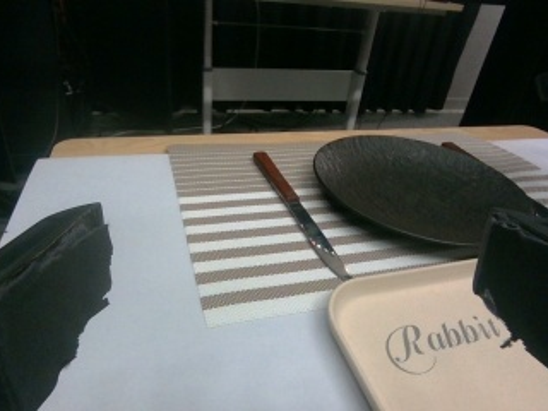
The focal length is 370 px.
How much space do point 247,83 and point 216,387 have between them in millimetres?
1705

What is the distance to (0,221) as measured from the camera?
125.8 centimetres

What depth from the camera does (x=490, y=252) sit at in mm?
83

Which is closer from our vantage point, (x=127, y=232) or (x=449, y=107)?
(x=127, y=232)

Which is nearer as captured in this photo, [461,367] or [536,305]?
[536,305]

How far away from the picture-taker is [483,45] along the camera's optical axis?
8.347 ft

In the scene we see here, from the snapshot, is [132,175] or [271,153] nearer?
[132,175]

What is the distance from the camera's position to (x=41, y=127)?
4.227 ft

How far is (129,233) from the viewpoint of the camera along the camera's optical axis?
29.3 cm

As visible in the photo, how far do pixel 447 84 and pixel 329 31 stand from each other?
107.3 cm

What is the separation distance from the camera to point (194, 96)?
205.6 cm

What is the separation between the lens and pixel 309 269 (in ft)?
0.923

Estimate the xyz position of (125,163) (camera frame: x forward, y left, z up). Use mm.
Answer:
(387, 157, 44)

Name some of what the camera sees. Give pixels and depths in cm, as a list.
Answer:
- dark plate (416, 184): 39.9 cm
- knife (300, 213): 33.5 cm

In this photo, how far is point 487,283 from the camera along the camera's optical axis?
8.4 cm

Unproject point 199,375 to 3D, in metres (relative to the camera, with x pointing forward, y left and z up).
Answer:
(0.201, 0.041, -0.093)

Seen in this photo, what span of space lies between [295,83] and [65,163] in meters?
1.572

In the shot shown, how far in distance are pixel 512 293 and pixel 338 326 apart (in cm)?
15.8
